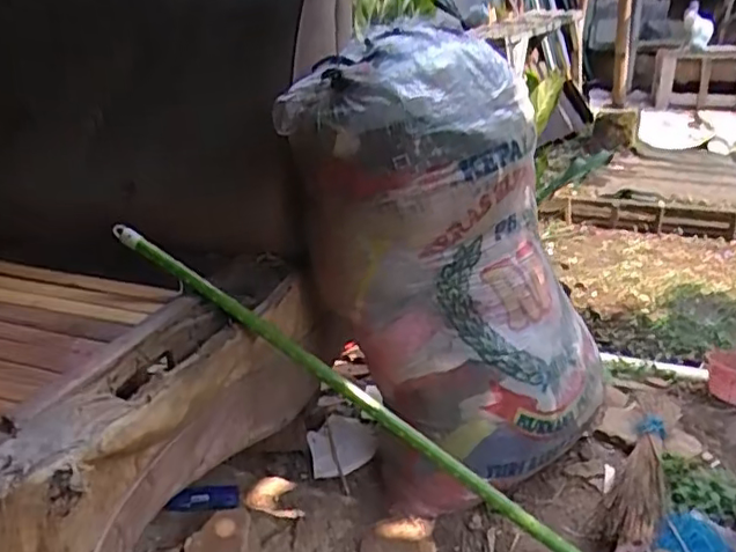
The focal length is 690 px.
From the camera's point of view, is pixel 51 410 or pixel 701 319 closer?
pixel 51 410

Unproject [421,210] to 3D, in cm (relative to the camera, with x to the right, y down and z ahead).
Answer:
(6.9, -8.5, 89.1)

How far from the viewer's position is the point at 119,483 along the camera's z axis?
717 mm

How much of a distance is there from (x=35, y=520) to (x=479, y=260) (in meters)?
0.63

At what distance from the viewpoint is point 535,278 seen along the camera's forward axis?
3.383 feet

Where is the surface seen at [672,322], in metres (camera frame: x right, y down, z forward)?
(0.937, 0.142, 2.137)

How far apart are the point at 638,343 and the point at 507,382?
4.002 ft

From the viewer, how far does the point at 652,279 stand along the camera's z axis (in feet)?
7.93

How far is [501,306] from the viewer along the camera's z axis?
0.99 m

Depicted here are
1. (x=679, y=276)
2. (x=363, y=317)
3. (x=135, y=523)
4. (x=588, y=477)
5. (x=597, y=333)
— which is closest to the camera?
(x=135, y=523)

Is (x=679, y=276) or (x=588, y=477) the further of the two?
(x=679, y=276)

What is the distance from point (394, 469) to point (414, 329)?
0.26 m

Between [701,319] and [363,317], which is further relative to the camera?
[701,319]

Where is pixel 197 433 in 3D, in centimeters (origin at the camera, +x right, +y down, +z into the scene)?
(-22.3, 20.5, 90.7)

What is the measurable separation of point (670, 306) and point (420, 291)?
1.54m

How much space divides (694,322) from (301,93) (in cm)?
170.4

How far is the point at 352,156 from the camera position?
0.87 m

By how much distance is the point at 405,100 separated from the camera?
83.2 centimetres

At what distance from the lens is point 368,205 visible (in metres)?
0.92

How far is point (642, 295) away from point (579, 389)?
4.399 ft

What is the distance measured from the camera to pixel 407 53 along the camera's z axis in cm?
88.3

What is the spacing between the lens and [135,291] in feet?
3.14

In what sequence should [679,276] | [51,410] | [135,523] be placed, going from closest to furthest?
[51,410]
[135,523]
[679,276]
